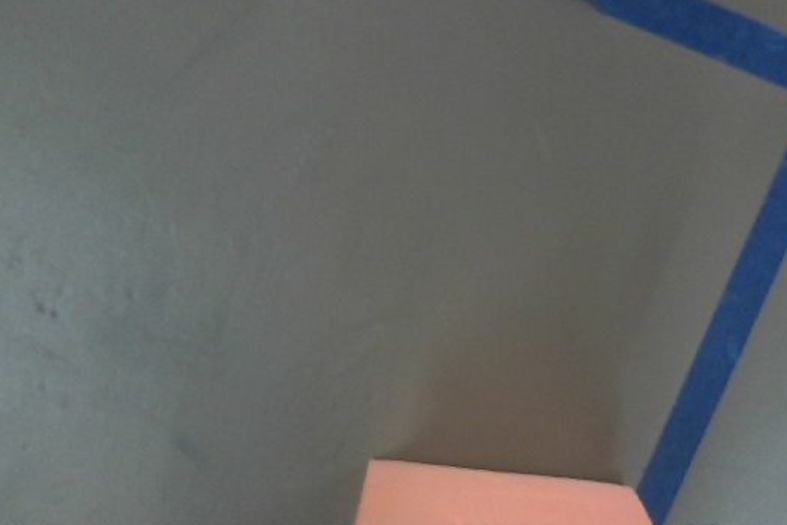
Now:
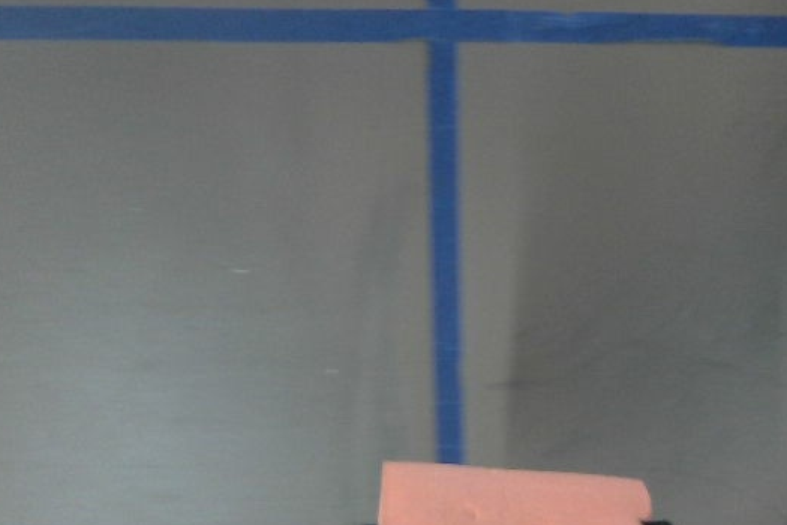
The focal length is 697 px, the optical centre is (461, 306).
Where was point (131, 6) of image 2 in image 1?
out of view
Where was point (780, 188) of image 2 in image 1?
[213, 111]
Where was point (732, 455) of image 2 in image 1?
[60, 495]
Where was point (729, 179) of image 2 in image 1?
[131, 66]
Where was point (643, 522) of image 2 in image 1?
moved
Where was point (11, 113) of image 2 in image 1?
out of view
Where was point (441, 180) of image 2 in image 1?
out of view
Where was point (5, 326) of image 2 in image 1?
out of view
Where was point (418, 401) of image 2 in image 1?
out of view
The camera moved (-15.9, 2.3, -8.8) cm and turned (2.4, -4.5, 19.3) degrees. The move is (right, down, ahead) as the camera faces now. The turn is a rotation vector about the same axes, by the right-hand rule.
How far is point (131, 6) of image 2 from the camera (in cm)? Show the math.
Same point in image 1: out of view, so can't triangulate
Depth ≈ 22.0 cm
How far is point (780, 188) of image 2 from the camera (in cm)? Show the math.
Same point in image 1: (213, 111)
Lens distortion: small
Corrected for the turn = (213, 111) rotated by (-2.4, 4.5, -19.3) degrees = (230, 227)
Disparity in x = 230 - 780 = -550 px
Pixels from centre = 230 - 461 = -231 px
Depth = (focal length * move right - pixels from centre * move ahead) / disparity = (697 * (-15.9) - (-231) * (-8.8)) / (-550) = (-11082.3 - 2032.8) / (-550) = -13115.1 / (-550) = 23.8 cm
